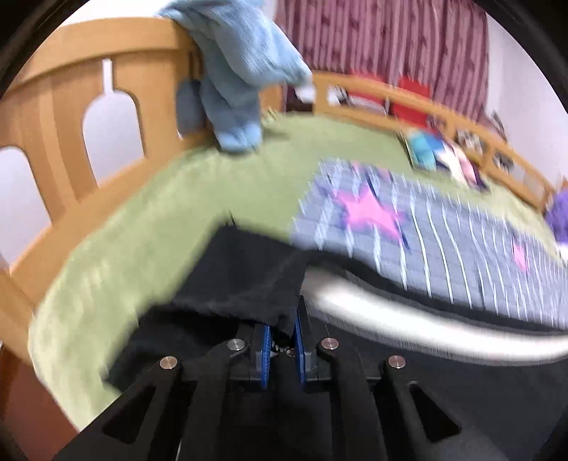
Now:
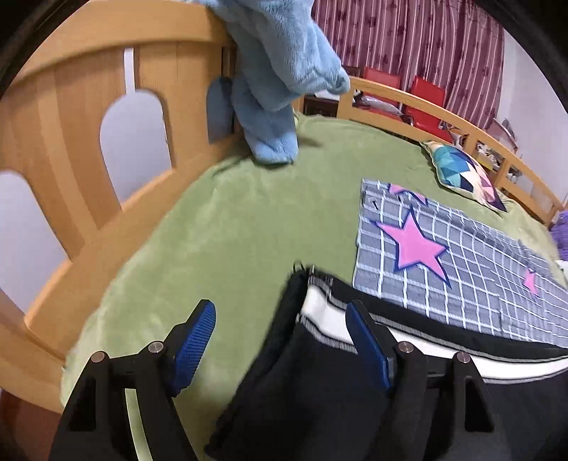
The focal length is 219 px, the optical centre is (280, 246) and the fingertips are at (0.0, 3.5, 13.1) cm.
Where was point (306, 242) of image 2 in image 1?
[252, 208]
